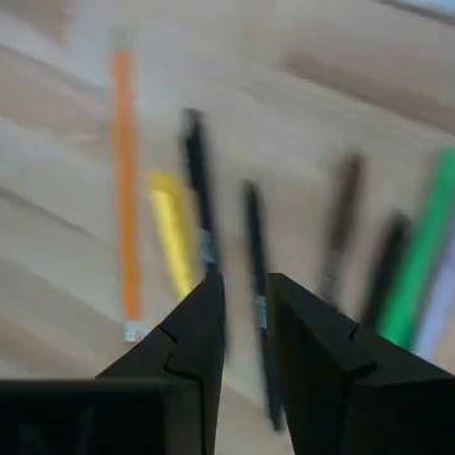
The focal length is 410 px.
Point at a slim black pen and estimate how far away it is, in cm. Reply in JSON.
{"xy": [254, 207], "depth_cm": 22.5}
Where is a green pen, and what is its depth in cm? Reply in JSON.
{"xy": [402, 301], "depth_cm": 20.2}
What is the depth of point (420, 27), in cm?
18.8
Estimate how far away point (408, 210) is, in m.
0.202
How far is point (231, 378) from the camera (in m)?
0.247
